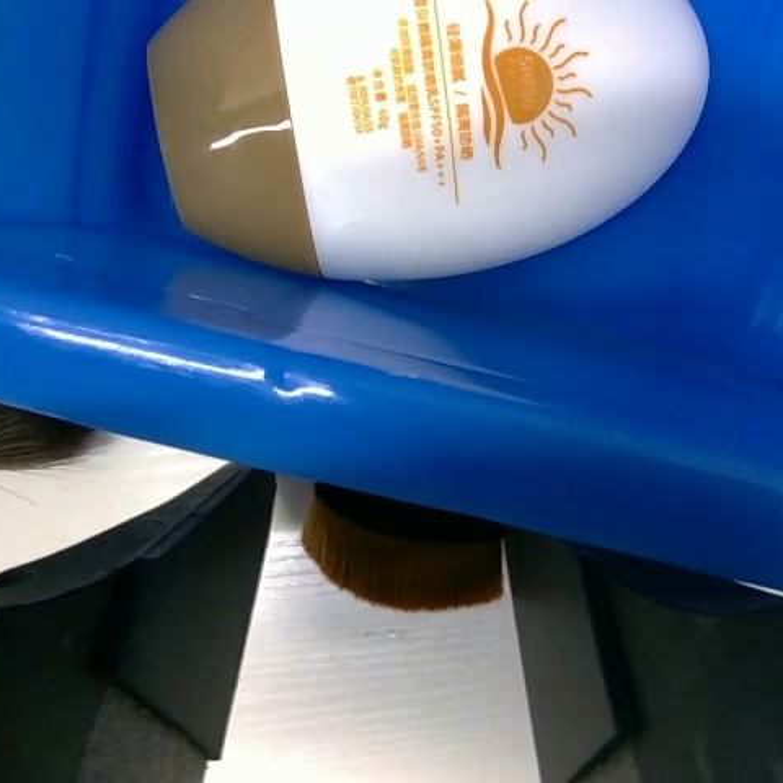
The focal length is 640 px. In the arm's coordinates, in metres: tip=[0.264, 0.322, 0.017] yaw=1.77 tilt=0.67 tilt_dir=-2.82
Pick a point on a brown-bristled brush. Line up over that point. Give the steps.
Brown-bristled brush: pixel (403, 563)
Spot straight below the gripper: (384, 468)
Error right in the picture ~ 0.007 m
Error up in the picture ~ -0.013 m
Picture right, in the arm's axes = (cos(yaw), sin(yaw)) = (cos(1.77), sin(1.77)) = (-0.198, 0.980)
Picture up, in the arm's axes = (-sin(yaw), cos(yaw)) = (-0.980, -0.198)
Move = error right * picture right + error up * picture up = 0.007 * (-0.198, 0.980) + (-0.013) * (-0.980, -0.198) = (0.011, 0.009) m
Goal = tip + move = (0.264, 0.322) + (0.011, 0.009) = (0.275, 0.331) m
Length of the move = sqrt(0.011**2 + 0.009**2) = 0.014 m
Lined up already (within 0.02 m)? 0.014 < 0.02, so yes
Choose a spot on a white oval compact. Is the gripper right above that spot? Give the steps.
White oval compact: pixel (428, 132)
Spot straight below the gripper: (384, 468)
Error right in the picture ~ 0.012 m
Error up in the picture ~ 0.070 m
Picture right, in the arm's axes = (cos(yaw), sin(yaw)) = (cos(1.77), sin(1.77)) = (-0.198, 0.980)
Picture up, in the arm's axes = (-sin(yaw), cos(yaw)) = (-0.980, -0.198)
Move = error right * picture right + error up * picture up = 0.012 * (-0.198, 0.980) + 0.070 * (-0.980, -0.198) = (-0.071, -0.002) m
Goal = tip + move = (0.264, 0.322) + (-0.071, -0.002) = (0.193, 0.320) m
Length of the move = sqrt((-0.071)**2 + (-0.002)**2) = 0.071 m
Lined up (within 0.02 m)? 0.071 >= 0.02, so no
